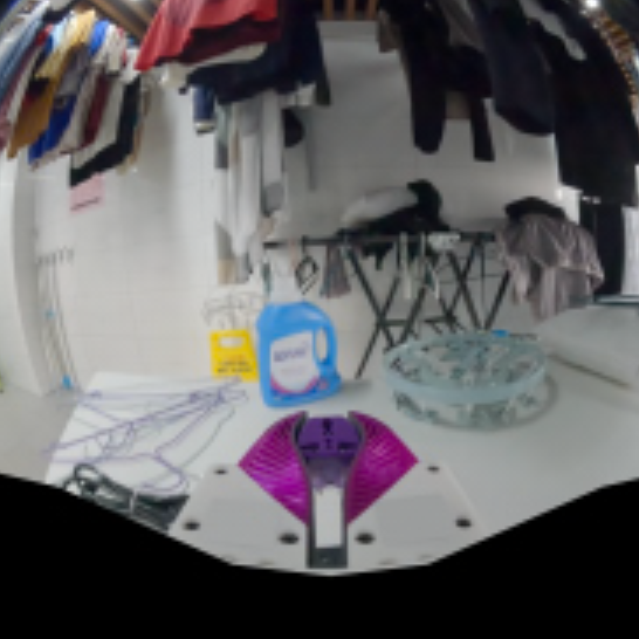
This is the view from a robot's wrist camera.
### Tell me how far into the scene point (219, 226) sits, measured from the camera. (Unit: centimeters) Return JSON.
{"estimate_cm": 101.4}

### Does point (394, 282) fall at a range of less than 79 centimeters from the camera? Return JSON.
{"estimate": false}

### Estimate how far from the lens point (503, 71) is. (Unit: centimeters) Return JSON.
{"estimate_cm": 26.6}

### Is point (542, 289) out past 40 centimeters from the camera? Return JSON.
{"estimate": true}

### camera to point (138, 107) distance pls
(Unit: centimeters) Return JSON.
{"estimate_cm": 103.1}

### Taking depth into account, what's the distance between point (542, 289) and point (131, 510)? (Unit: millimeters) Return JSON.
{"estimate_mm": 1363}

